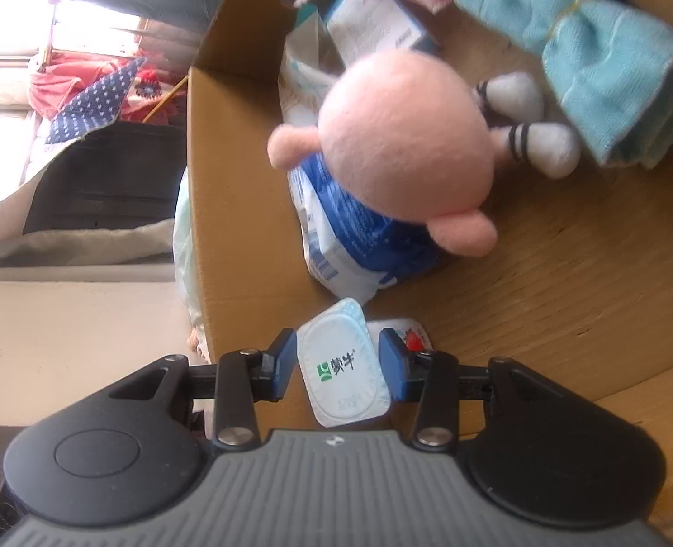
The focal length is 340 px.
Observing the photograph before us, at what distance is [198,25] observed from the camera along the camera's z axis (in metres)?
0.995

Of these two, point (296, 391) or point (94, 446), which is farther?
point (296, 391)

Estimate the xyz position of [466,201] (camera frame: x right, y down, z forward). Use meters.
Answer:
(0.057, -0.032, 0.139)

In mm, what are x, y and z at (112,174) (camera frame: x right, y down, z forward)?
(-591, -255, 718)

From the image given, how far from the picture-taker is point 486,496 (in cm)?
4.3

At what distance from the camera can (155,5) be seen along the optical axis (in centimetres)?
82.6

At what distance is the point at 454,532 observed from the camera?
0.119 feet

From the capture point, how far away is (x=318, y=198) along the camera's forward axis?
0.211m

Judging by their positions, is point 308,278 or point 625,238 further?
point 308,278

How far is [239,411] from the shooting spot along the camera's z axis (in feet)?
0.214

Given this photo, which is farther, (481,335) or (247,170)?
(247,170)

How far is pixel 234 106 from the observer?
268 mm

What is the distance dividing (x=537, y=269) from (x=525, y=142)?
0.220 feet

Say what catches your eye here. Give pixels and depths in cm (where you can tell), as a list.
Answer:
- pink plush doll [402,135]
- blue-and-white packet [353,234]: 19.3 cm
- white carton [375,17]: 20.5 cm
- cup [341,366]
- box [239,234]: 21.6 cm
- folded teal towel [610,86]

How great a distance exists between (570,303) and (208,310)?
199 millimetres

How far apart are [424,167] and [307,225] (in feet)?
0.360

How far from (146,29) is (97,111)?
2.301ft

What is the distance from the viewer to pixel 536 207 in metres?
0.154
